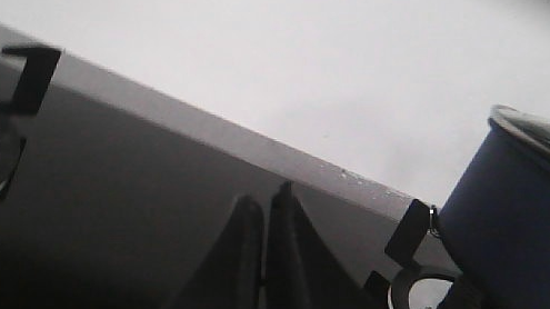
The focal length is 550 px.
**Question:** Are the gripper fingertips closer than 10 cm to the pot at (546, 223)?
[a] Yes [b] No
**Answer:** b

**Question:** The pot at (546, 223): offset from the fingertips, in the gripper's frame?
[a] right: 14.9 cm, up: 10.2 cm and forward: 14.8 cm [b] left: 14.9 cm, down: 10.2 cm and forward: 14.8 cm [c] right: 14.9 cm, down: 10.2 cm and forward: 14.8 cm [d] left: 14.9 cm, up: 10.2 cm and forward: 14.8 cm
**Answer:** c

